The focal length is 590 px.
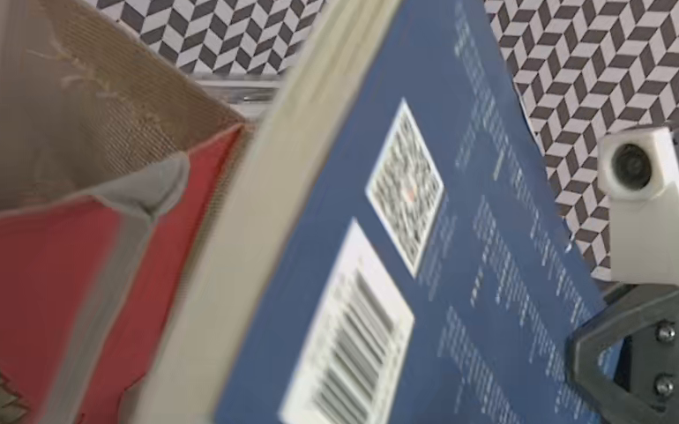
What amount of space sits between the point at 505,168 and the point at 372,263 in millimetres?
73

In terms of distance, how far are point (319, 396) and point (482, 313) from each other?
8.1cm

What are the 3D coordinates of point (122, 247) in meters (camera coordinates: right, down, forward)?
(-0.080, 0.011, 0.250)

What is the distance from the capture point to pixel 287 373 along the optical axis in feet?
0.286

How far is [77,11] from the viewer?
0.312m

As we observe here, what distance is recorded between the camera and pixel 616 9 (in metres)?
0.695

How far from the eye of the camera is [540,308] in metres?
0.203

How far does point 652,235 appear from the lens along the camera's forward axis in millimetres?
262

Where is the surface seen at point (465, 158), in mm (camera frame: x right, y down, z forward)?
(30, -12, 136)

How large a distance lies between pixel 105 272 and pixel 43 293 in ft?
0.069

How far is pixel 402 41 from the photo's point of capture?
0.103 metres

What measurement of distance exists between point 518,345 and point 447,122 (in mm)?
93

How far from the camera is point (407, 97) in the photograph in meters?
0.108

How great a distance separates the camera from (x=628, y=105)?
0.709 m

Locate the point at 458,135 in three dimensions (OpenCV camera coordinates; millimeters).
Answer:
(28, -16, 131)

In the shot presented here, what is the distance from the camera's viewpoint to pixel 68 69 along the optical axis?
1.076 feet

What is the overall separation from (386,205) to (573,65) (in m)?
0.738

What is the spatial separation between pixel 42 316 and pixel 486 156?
0.610 feet
